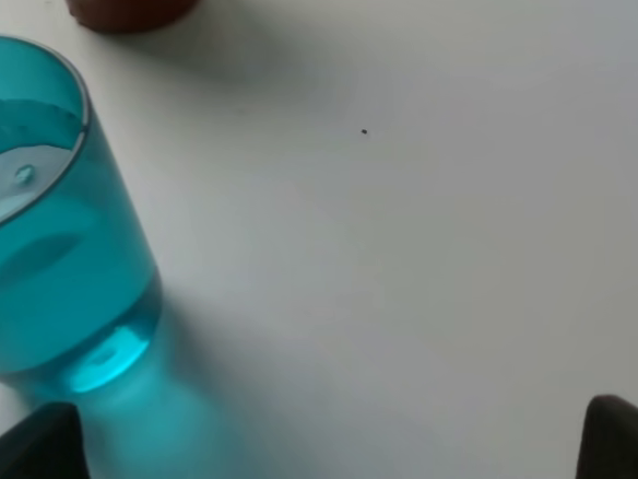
<question>As seen in the photo, which lies farther from the camera: the spot near (130, 3) or the teal cup near (43, 226)?</question>
<answer>The spot near (130, 3)</answer>
<question>Which sits in front relative to the camera, the surface at (201, 282) or the surface at (107, 72)?</question>
<answer>The surface at (201, 282)</answer>
<question>Is the gap between the camera and the surface at (24, 329) smaller than 40 cm? Write 1 for yes and 0 for no.</question>
<answer>1</answer>
<question>How far does the camera sit from the surface at (175, 80), in cm?</question>
<answer>30.3 cm</answer>
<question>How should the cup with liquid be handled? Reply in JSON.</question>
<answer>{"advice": "Grip it gently by the sides, keep it upright and move it slowly to avoid spills."}</answer>
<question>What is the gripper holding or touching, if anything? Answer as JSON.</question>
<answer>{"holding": null, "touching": null}</answer>
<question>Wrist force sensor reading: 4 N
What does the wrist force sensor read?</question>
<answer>4 N</answer>
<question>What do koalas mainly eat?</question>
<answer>Koalas mainly eat eucalyptus leaves.</answer>
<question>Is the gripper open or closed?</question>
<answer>The gripper is open.</answer>
